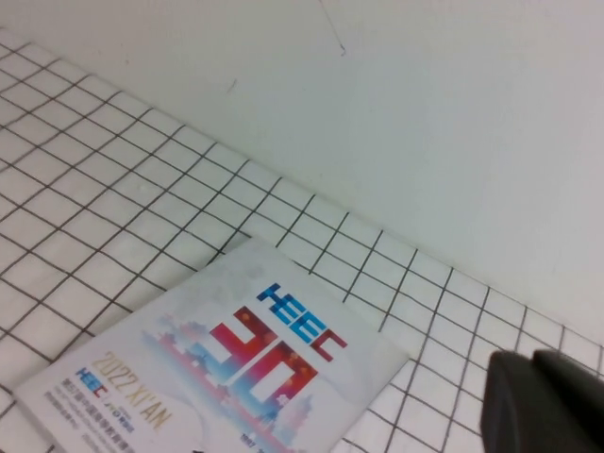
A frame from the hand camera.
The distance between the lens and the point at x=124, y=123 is 0.710m.
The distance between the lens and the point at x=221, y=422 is 0.477m.
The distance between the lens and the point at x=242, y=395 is 0.497m.
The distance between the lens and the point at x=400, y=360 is 0.576m.
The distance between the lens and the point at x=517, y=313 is 0.670m.
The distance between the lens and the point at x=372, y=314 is 0.613m.
